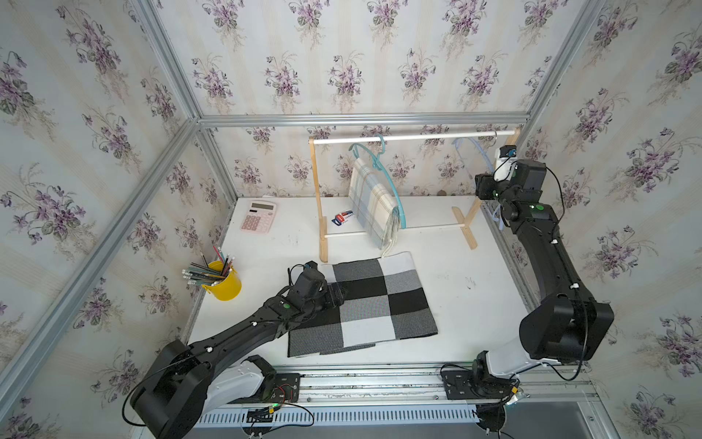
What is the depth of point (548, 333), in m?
0.438
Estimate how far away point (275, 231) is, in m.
1.119
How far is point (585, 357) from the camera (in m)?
0.452
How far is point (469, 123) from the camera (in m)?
1.021
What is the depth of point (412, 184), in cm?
123.0
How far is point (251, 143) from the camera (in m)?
1.071
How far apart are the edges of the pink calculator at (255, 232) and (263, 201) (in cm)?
14.0
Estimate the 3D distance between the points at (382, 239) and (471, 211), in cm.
39.4
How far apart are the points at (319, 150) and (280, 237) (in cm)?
39.5
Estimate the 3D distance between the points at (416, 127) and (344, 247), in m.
0.544
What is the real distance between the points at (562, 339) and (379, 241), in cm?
57.0
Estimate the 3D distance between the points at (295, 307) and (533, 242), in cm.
53.2
